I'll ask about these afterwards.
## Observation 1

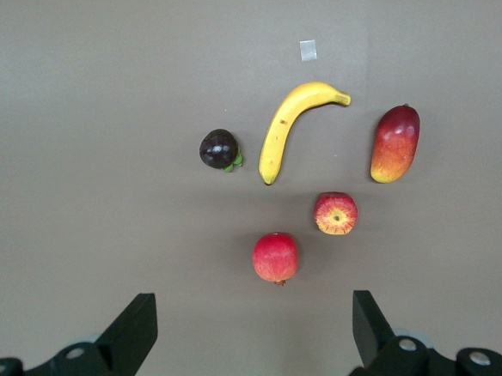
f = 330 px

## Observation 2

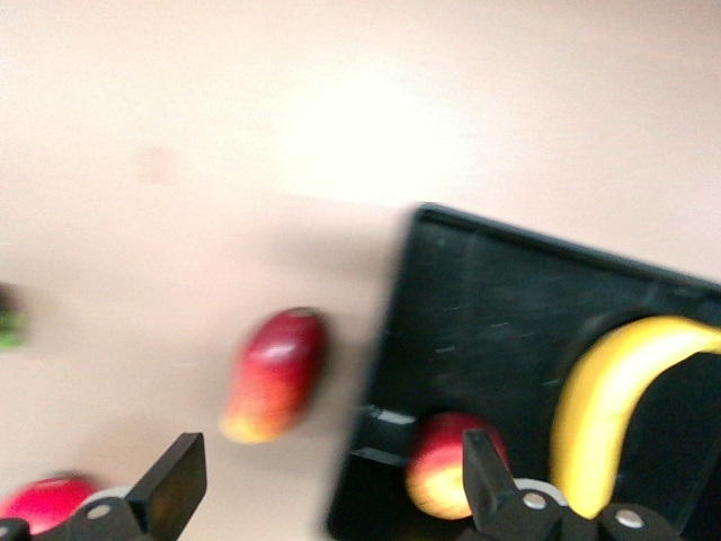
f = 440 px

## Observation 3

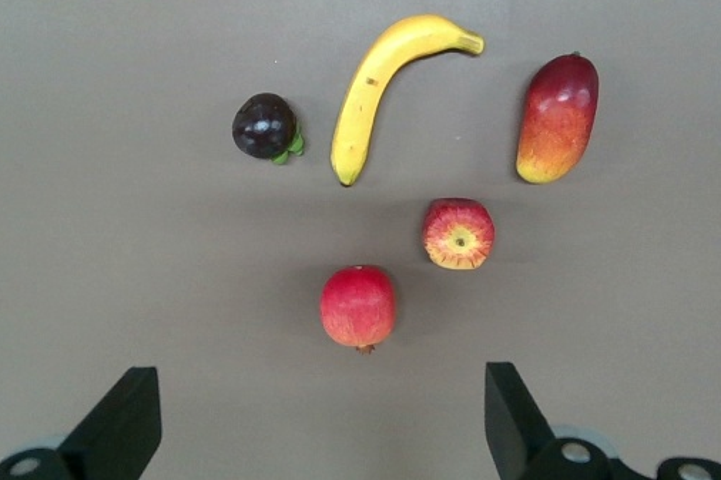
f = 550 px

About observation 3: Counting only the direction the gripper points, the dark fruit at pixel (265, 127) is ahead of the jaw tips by 347 mm.
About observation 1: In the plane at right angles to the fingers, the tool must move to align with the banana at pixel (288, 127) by 26 mm to the right and 102 mm up.
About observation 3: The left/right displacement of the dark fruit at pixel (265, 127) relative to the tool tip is 77 mm to the left.
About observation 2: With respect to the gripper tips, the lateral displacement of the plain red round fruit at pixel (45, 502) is 268 mm to the left.
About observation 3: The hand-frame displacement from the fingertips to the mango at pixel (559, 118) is 183 mm to the right, 77 mm up and 325 mm forward.
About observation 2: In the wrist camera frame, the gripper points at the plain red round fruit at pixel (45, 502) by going down.
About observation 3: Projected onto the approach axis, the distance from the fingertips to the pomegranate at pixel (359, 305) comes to 352 mm.
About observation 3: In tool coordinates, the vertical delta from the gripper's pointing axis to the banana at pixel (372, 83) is 110 mm up.
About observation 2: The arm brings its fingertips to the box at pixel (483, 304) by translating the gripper 108 mm to the right, 21 mm up and 197 mm forward.
